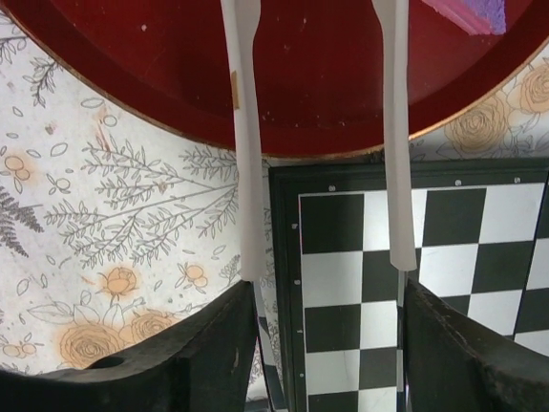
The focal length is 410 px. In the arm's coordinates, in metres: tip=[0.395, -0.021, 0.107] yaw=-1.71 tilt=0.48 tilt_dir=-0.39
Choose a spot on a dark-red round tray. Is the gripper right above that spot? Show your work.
Dark-red round tray: at (142, 47)
Spot straight below the gripper: (309, 208)
Gap right in the picture ~ -0.077 m
Gap up in the picture ~ 0.081 m
Picture right, in the arm's axes = (cos(yaw), sin(yaw)) = (cos(-1.71), sin(-1.71)) = (-0.139, -0.990)
Picture up, in the arm's axes = (-sin(yaw), cos(yaw)) = (0.990, -0.139)
Move = gap right * picture right + gap up * picture up = -0.077 * (-0.139, -0.990) + 0.081 * (0.990, -0.139) = (0.091, 0.065) m
Target = tip + move = (0.395, -0.021) + (0.091, 0.065) = (0.486, 0.044) m
Distance to move = sqrt(0.091**2 + 0.065**2) = 0.112 m
Lined up (within 0.02 m)? 0.112 >= 0.02, so no
